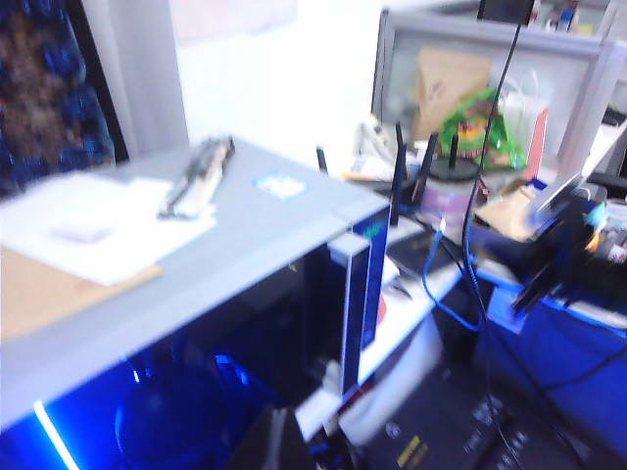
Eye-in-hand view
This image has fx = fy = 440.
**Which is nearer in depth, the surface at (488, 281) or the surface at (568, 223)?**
The surface at (568, 223) is the nearer one.

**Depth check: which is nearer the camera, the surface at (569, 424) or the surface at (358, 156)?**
The surface at (569, 424) is closer to the camera.

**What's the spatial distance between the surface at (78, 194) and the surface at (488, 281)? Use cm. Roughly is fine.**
About 73 centimeters, straight-line.

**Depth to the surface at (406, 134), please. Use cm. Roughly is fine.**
About 136 centimeters.

